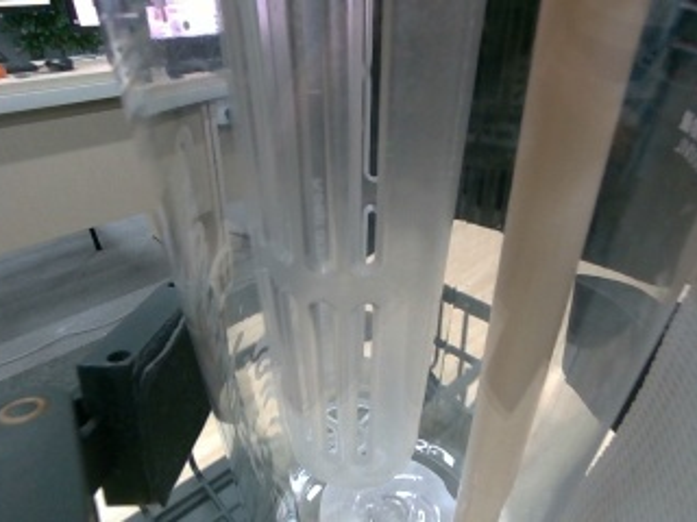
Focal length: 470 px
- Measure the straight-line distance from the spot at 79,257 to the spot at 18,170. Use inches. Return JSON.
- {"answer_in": 31.8}
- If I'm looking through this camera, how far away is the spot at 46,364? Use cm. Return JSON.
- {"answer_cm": 141.8}
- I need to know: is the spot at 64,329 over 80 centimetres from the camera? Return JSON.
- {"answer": true}
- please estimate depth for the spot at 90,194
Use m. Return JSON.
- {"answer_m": 1.435}
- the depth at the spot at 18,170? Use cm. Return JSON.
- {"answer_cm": 129.0}
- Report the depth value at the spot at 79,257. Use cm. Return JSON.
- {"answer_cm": 202.3}
